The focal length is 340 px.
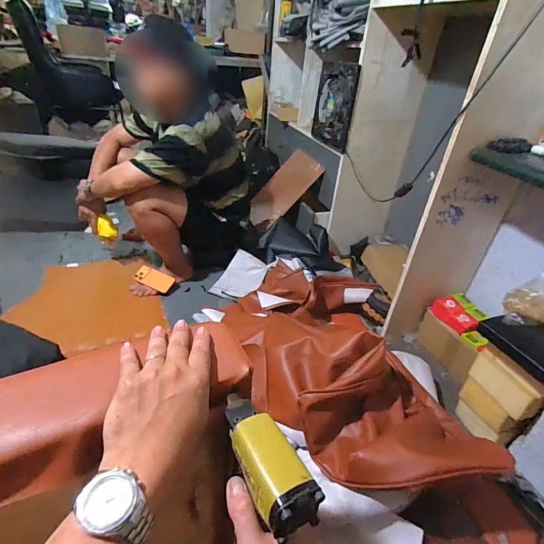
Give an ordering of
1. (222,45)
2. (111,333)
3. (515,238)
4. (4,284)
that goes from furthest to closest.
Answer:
(222,45) > (4,284) > (111,333) > (515,238)

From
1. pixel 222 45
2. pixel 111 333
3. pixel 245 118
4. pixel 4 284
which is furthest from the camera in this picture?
pixel 245 118

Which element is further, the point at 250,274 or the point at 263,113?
the point at 263,113

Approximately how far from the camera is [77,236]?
5.073ft

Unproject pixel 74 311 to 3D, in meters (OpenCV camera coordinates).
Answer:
(-0.692, 0.139, 1.184)

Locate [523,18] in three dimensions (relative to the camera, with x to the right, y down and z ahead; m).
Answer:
(0.509, -0.512, 0.692)

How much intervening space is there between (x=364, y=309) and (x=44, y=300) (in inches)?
45.22

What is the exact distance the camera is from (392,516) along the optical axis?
2.342 feet

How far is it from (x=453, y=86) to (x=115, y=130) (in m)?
1.251

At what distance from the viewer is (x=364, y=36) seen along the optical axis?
42.54 inches

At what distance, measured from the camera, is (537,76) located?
0.800 metres

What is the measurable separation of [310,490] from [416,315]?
1.059 m

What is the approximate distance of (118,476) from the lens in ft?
0.873

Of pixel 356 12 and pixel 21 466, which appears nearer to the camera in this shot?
pixel 21 466

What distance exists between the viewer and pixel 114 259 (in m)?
1.465

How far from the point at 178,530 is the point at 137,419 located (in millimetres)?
266

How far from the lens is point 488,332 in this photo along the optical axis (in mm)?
767

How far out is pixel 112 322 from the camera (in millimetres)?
1158

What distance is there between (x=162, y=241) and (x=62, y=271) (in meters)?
0.506

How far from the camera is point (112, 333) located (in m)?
1.113

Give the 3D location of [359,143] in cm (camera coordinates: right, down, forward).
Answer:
(32.8, -48.2, 127.2)

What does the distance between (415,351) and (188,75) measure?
123.8 cm
